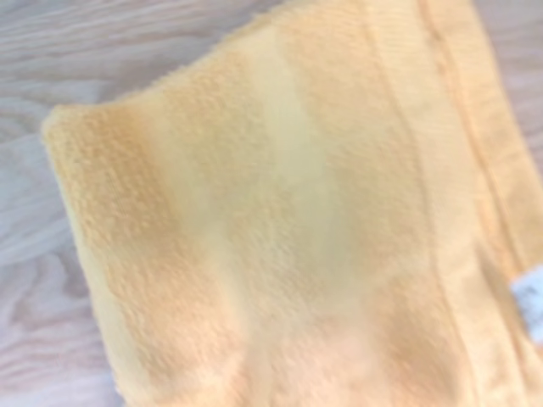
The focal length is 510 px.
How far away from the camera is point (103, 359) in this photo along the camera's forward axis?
20.5 cm

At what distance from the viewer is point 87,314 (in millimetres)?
207

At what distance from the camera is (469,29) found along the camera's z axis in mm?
207
